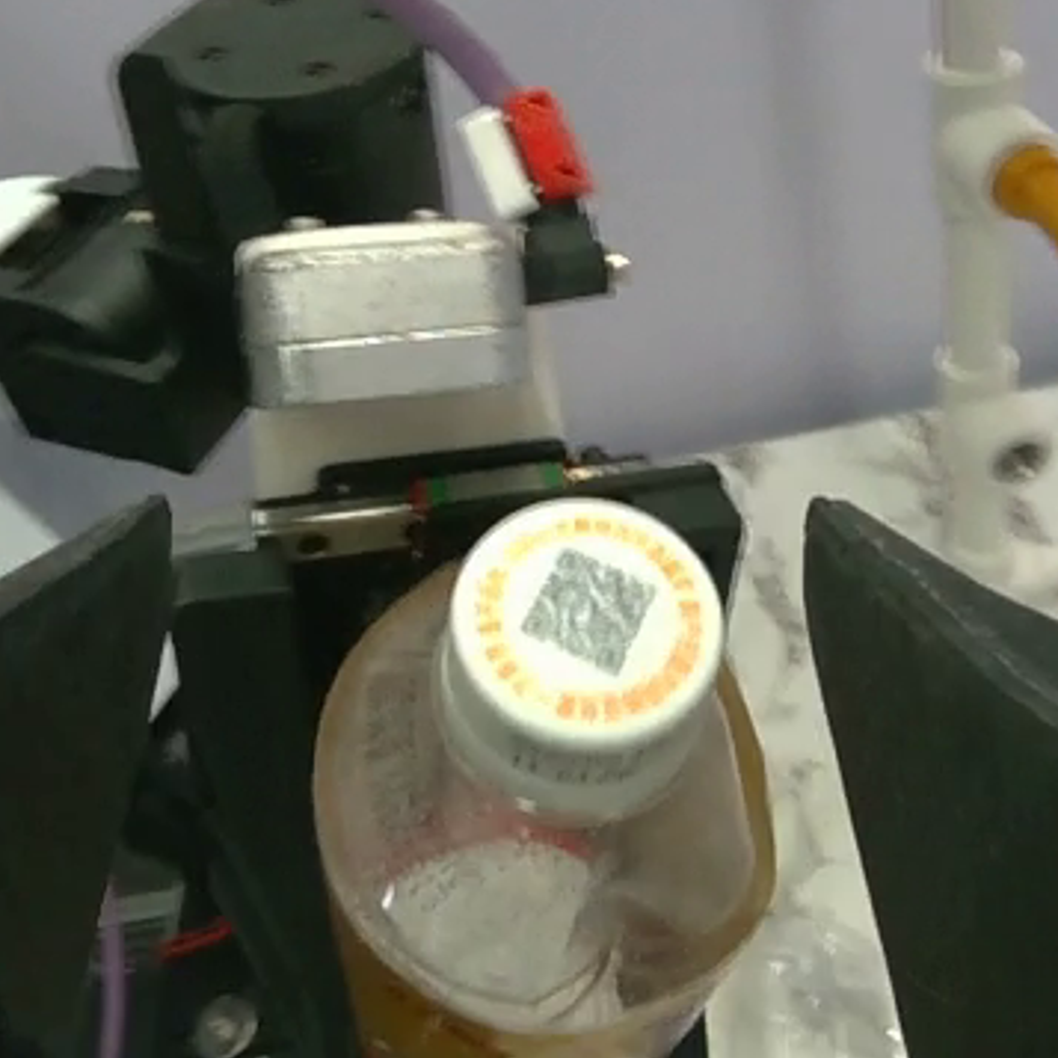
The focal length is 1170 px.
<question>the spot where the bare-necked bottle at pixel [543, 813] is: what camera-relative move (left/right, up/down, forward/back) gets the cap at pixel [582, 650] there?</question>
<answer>left by 0.2 inches, down by 0.8 inches, forward by 0.3 inches</answer>
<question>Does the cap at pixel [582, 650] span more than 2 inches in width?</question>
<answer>no</answer>
